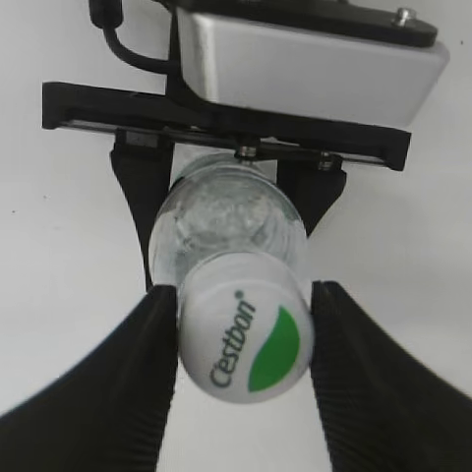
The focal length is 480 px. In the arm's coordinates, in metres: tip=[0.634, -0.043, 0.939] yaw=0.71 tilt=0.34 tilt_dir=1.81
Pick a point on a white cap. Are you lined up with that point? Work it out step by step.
White cap: pixel (246, 334)
Spot straight below the gripper: (245, 319)
Gap right in the image: about -0.005 m
Gap up in the image: about 0.004 m
Image right, in the arm's axes = (cos(yaw), sin(yaw)) = (cos(0.71), sin(0.71)) = (0.758, 0.652)
Image up, in the arm's axes = (-sin(yaw), cos(yaw)) = (-0.652, 0.758)
Move = gap right * image right + gap up * image up = -0.005 * (0.758, 0.652) + 0.004 * (-0.652, 0.758) = (-0.006, 0.000) m
New position = tip + move = (0.634, -0.043) + (-0.006, 0.000) = (0.628, -0.043) m
Length of the move = sqrt((-0.006)^2 + 0.000^2) = 0.006 m
Lined up (within 0.02 m)? 0.006 < 0.02, so yes
